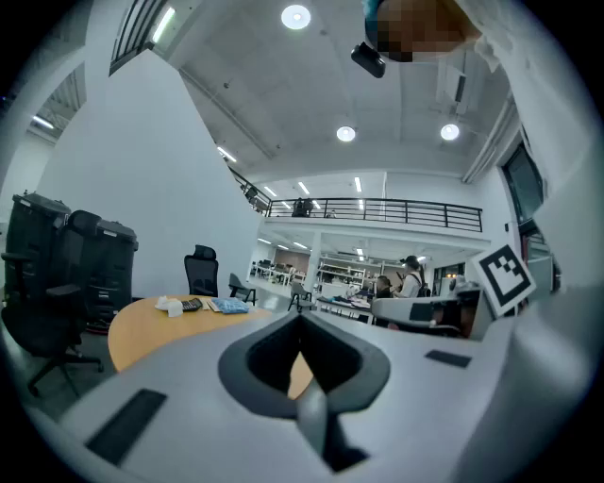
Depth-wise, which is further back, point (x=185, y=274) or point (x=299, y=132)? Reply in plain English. Between point (x=185, y=274) and point (x=299, y=132), the one lying at greater depth is point (x=299, y=132).
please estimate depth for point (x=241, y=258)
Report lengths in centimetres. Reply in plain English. Point (x=241, y=258) sits 280 centimetres from the camera.
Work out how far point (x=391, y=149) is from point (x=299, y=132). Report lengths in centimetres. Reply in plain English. Point (x=299, y=132) lies at a distance from point (x=391, y=149) of about 282 centimetres.
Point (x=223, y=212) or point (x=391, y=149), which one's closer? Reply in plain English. When point (x=391, y=149) and point (x=223, y=212) are compared by distance to the camera, the closer is point (x=223, y=212).
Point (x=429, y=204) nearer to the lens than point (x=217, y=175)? No.
